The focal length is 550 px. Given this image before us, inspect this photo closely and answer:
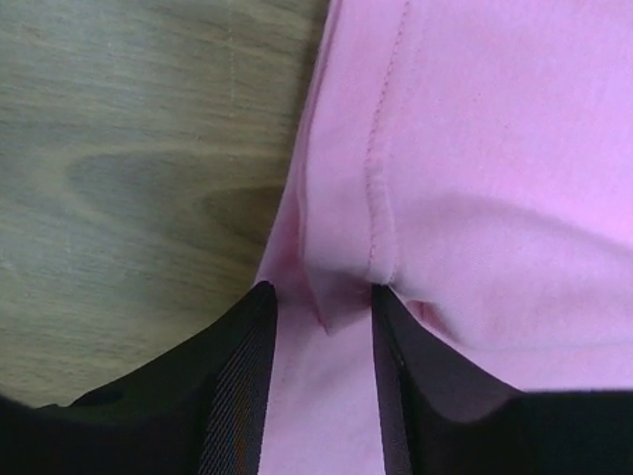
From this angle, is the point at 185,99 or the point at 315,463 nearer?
the point at 185,99

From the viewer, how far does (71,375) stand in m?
0.156

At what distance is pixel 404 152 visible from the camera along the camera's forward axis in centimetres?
14.4

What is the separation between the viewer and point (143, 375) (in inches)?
3.45

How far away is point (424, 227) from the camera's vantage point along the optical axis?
148 mm

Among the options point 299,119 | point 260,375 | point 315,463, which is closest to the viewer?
point 260,375

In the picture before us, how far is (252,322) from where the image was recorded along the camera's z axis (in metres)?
0.115

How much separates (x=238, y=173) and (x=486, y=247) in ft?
0.234

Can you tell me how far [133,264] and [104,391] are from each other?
0.073m

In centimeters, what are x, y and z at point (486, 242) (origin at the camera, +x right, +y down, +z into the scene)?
(4.8, 0.1, 15.1)

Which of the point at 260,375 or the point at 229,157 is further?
the point at 229,157

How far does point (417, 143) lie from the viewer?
144 mm

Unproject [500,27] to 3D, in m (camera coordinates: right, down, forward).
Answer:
(0.048, -0.055, 0.138)

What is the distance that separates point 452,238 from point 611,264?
54 mm

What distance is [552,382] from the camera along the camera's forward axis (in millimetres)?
176

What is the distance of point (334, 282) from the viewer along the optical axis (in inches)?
5.83

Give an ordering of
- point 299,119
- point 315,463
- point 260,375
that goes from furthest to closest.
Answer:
point 315,463, point 299,119, point 260,375

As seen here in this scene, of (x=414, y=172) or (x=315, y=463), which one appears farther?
(x=315, y=463)

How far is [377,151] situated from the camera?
143 mm

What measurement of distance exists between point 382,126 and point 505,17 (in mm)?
42

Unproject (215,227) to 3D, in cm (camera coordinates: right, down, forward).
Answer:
(-2.7, -0.3, 14.9)

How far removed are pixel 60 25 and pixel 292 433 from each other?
0.129m

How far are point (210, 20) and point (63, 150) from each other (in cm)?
4.8
